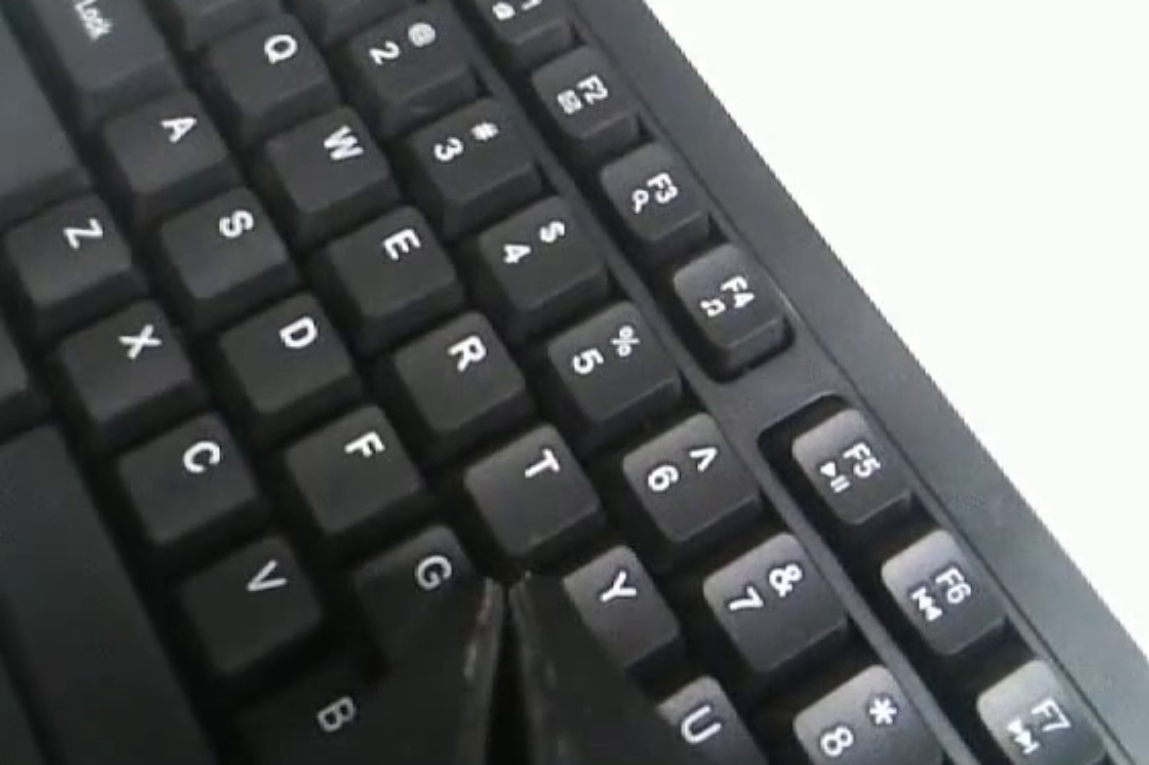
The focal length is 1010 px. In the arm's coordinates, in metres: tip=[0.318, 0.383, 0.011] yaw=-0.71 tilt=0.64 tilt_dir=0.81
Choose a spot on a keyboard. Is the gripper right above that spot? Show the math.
Keyboard: pixel (284, 306)
Spot straight below the gripper: (502, 706)
Offset right in the image ≈ -0.030 m
Offset up in the image ≈ 0.052 m
Image right, in the arm's axes = (cos(yaw), sin(yaw)) = (cos(-0.71), sin(-0.71)) = (0.758, -0.652)
Image up, in the arm's axes = (-sin(yaw), cos(yaw)) = (0.652, 0.758)
Move = offset right · image right + offset up · image up = -0.030 · (0.758, -0.652) + 0.052 · (0.652, 0.758) = (0.011, 0.059) m
New position = tip + move = (0.318, 0.383) + (0.011, 0.059) = (0.329, 0.442) m
Length of the move = √(0.011² + 0.059²) = 0.060 m
Lined up (within 0.02 m)? 0.060 ≥ 0.02, so no
